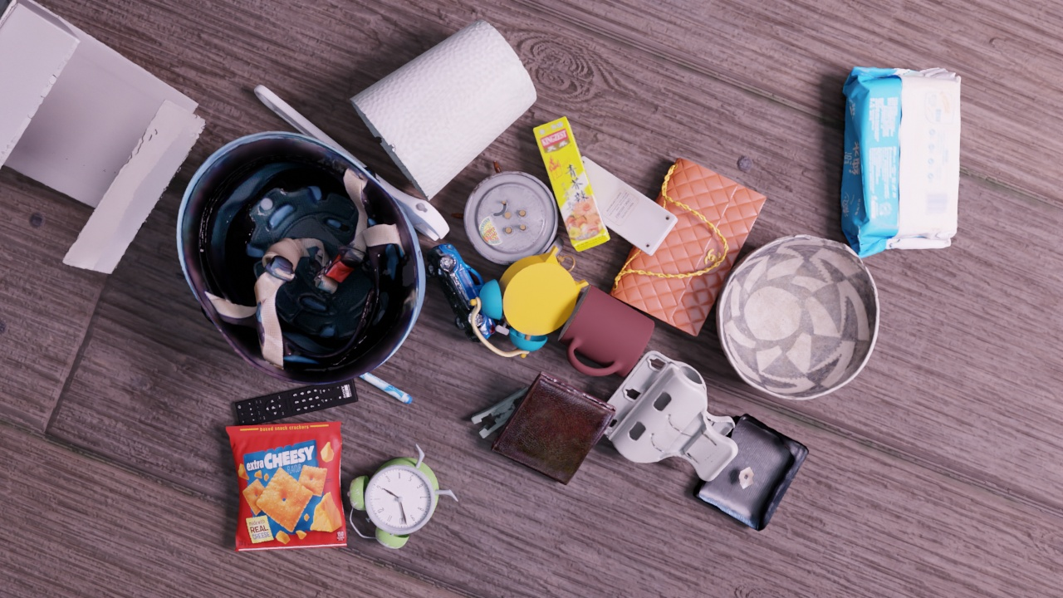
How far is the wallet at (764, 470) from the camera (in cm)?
87.7
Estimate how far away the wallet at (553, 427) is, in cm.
85.3
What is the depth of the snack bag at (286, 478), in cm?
87.2
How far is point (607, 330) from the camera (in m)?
0.801
